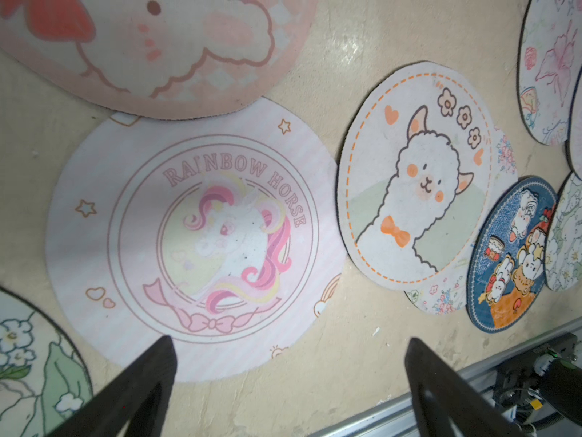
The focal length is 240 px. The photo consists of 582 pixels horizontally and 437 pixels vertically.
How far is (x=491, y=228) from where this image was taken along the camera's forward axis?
0.25 meters

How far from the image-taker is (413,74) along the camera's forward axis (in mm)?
179

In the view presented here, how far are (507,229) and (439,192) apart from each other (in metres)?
0.12

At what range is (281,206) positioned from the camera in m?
0.16

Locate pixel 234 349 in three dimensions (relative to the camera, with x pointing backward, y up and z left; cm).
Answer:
(-17.4, -8.5, 3.9)

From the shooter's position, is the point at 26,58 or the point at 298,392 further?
the point at 298,392

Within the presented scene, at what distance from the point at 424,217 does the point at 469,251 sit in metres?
0.08

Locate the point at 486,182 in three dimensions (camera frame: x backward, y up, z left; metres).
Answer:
(-0.234, 0.033, -0.195)

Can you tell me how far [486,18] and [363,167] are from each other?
0.532 ft

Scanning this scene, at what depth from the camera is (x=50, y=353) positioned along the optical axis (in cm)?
13.6

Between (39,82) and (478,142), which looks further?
(478,142)

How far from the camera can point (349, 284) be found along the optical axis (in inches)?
7.85

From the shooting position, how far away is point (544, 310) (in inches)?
13.14

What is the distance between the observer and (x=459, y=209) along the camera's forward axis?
0.23 meters

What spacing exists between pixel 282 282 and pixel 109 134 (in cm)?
12.8

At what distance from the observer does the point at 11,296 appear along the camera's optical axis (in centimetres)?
12.6

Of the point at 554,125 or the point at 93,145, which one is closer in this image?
the point at 93,145
